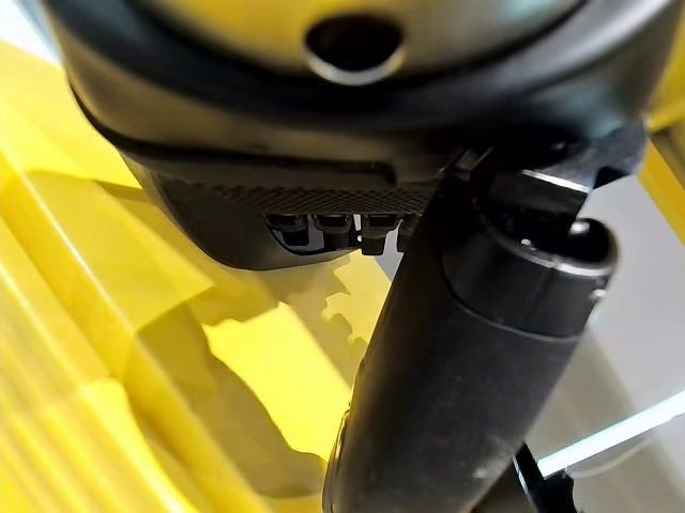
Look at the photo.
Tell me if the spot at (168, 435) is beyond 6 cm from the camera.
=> yes
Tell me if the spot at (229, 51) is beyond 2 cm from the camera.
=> yes
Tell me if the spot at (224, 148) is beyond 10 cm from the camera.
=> no
